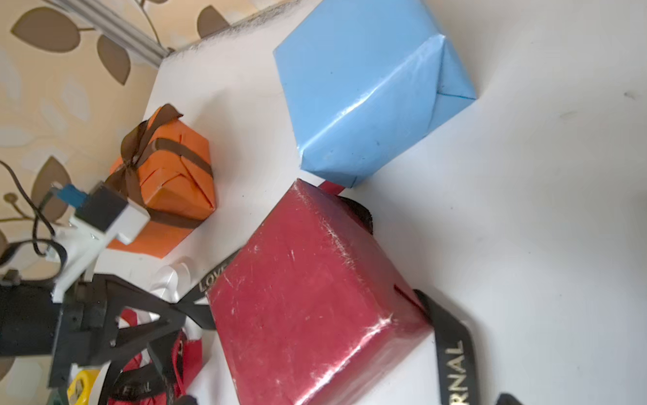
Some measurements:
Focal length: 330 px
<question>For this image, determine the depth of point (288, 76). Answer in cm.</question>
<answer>Its depth is about 30.7 cm.</answer>
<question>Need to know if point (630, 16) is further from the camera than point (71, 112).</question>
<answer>No</answer>
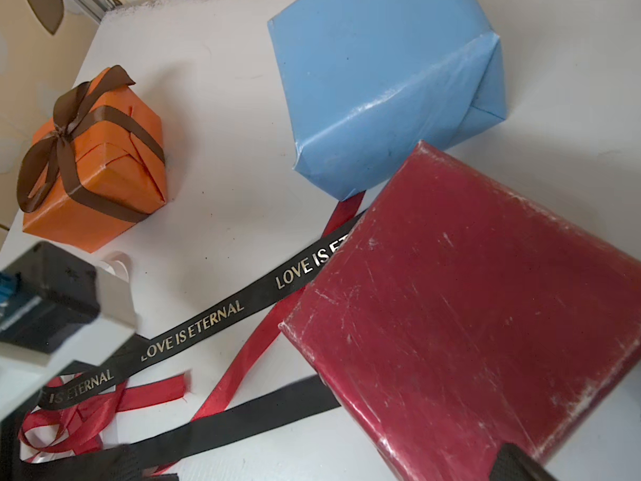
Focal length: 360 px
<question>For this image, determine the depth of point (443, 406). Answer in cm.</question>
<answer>Its depth is about 15.8 cm.</answer>
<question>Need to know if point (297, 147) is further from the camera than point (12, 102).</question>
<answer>No</answer>
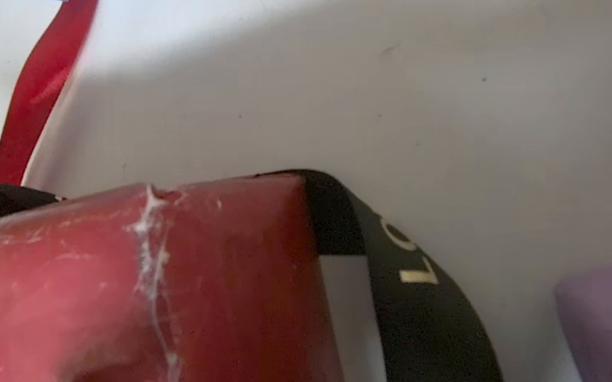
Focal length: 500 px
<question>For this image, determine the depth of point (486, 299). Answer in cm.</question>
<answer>Its depth is about 14.2 cm.</answer>
